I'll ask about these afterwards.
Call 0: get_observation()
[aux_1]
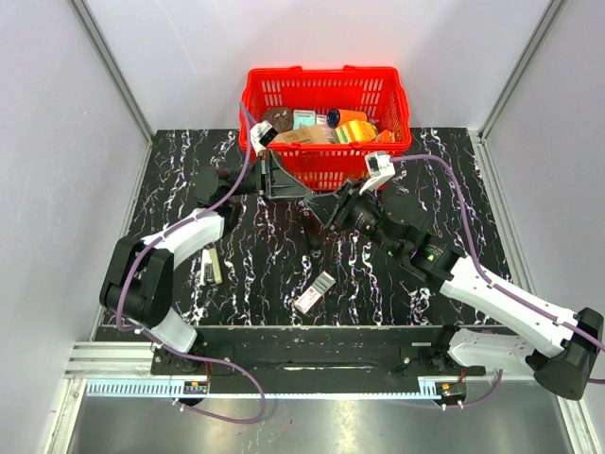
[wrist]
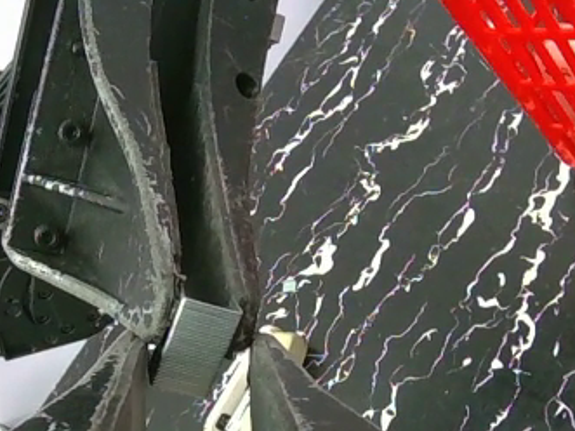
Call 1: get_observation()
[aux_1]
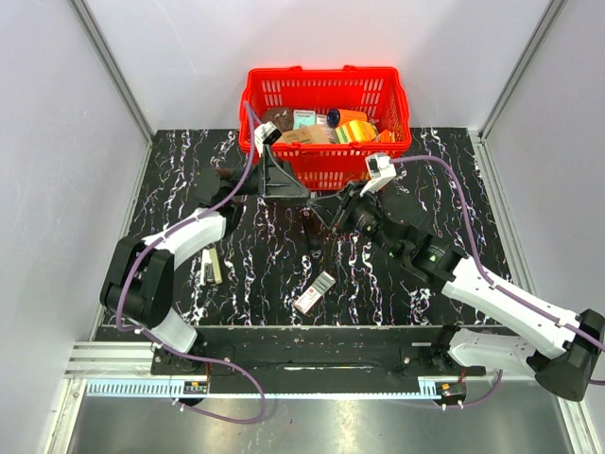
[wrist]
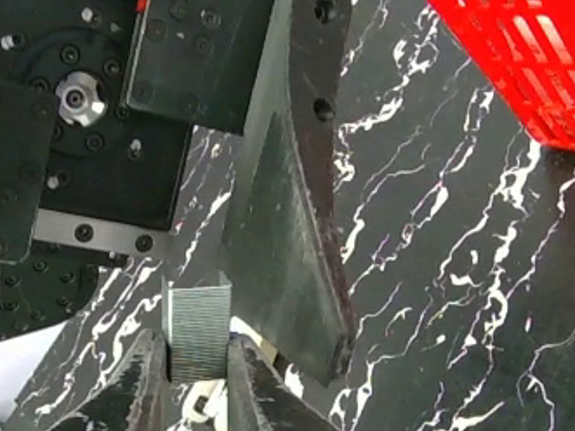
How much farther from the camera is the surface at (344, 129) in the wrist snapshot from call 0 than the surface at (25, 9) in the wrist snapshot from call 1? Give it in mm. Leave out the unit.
517
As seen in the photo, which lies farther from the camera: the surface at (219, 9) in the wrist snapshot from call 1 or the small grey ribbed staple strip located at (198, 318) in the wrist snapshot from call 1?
surface at (219, 9) in the wrist snapshot from call 1
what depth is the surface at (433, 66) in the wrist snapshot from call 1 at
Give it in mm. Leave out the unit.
653
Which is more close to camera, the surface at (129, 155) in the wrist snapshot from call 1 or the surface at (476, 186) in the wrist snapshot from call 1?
surface at (129, 155) in the wrist snapshot from call 1
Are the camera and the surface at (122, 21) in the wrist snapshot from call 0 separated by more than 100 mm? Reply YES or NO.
YES.
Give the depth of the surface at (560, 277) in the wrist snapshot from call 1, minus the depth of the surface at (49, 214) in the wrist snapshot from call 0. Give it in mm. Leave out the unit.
294
